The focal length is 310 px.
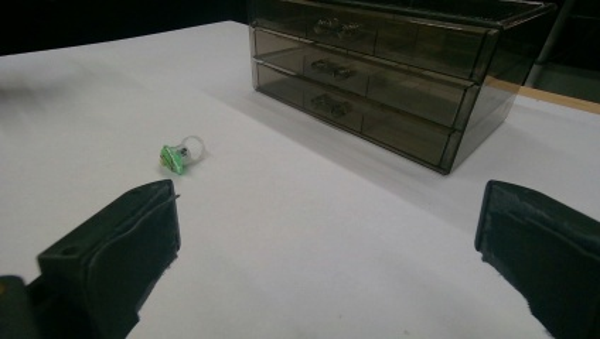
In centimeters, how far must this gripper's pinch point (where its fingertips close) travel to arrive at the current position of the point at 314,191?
10.1

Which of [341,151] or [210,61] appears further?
[210,61]

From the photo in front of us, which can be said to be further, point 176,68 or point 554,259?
point 176,68

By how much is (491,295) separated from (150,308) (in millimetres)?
164

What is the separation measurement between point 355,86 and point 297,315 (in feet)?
0.60

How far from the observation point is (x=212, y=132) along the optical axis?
0.28 m

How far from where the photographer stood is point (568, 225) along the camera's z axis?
0.199ft

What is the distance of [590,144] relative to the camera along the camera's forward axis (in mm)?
269

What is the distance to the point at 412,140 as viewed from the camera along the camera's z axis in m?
0.24

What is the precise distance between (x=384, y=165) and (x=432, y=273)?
9.8 cm

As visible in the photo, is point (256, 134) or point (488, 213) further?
point (256, 134)

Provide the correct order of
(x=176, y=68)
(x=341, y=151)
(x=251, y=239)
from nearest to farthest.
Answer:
(x=251, y=239), (x=341, y=151), (x=176, y=68)

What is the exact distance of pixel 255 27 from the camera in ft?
1.04

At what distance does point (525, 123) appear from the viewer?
302 mm

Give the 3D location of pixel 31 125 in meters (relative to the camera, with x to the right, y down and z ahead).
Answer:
(-0.254, -0.042, 0.290)

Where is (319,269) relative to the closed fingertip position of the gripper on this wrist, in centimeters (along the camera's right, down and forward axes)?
(0.2, 4.6, 5.0)

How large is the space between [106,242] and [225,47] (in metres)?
0.52

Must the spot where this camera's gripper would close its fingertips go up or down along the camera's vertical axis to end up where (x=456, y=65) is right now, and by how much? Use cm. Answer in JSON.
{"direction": "up", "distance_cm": 7.2}

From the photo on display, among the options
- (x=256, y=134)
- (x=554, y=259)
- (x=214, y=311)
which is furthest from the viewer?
(x=256, y=134)

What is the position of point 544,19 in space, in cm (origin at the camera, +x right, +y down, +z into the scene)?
(18.0, -11.1, 22.5)

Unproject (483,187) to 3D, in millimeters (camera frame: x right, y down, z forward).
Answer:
(131, 13, 218)

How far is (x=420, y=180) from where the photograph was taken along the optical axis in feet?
0.73

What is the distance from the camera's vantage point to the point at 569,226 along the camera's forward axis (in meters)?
0.06

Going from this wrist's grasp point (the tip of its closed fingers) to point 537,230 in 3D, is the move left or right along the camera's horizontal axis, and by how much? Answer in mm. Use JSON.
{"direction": "right", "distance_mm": 43}

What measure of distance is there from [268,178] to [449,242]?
4.90 inches

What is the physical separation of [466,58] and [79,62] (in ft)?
1.65

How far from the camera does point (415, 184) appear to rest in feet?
0.72
